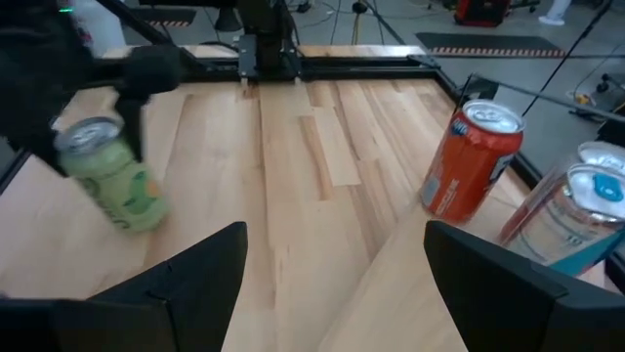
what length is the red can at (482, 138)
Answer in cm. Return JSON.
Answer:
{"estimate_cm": 12.6}
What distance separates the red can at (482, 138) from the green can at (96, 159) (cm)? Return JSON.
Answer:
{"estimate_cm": 34.5}
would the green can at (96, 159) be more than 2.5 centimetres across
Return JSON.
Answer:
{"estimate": true}
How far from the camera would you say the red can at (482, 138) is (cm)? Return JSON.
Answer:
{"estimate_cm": 27.9}
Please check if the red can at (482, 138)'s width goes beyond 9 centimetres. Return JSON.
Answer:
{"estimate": false}
